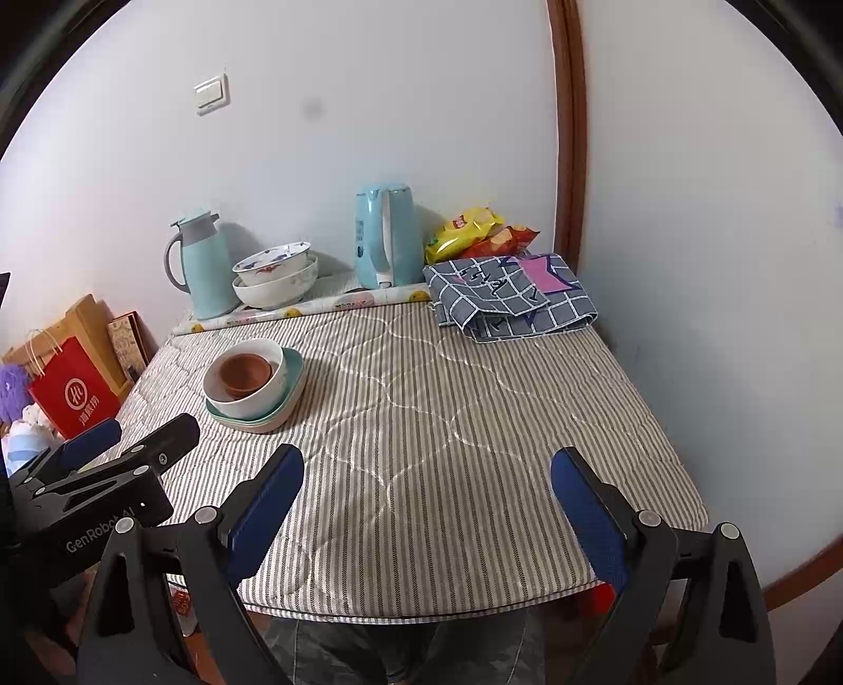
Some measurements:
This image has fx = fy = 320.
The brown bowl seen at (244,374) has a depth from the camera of 39.0 centimetres.
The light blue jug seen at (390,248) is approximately 12.8 centimetres in width.
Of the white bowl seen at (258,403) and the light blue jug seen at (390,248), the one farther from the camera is the light blue jug.
